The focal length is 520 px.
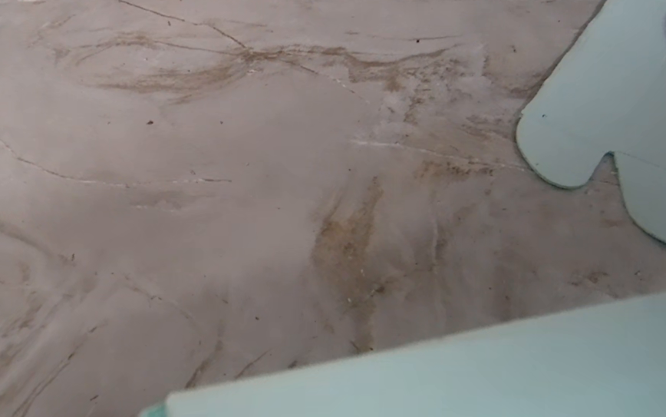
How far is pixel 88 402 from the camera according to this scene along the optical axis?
0.505 feet

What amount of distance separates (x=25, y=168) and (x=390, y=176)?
0.542 feet

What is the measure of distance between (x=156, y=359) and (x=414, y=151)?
153 mm

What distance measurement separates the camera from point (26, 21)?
0.281m

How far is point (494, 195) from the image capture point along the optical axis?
25.5 centimetres

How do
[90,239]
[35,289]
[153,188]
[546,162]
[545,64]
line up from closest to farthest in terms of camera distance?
[35,289] < [90,239] < [153,188] < [546,162] < [545,64]

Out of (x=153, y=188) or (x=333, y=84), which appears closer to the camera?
(x=153, y=188)

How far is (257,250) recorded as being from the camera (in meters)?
0.209

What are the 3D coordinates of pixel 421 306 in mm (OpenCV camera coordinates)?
(30, 35, 209)

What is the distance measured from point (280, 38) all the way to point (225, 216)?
0.130 metres

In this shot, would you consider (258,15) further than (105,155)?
Yes

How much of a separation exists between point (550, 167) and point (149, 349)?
0.633 ft

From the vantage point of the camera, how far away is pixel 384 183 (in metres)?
0.247

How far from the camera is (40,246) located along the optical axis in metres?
0.187

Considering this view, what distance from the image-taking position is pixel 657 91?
32.1 cm

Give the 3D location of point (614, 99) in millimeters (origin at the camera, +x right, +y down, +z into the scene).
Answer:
(127, -47, 311)

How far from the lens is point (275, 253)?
0.210m

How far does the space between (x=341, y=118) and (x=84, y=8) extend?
170 millimetres

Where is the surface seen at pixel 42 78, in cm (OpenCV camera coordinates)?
(-15.2, -6.6, 25.1)

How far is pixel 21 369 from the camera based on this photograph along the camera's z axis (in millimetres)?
154

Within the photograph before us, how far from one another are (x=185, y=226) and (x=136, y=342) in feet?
0.177

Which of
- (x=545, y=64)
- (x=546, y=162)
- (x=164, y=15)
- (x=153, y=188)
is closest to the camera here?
(x=153, y=188)

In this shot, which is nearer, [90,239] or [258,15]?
[90,239]
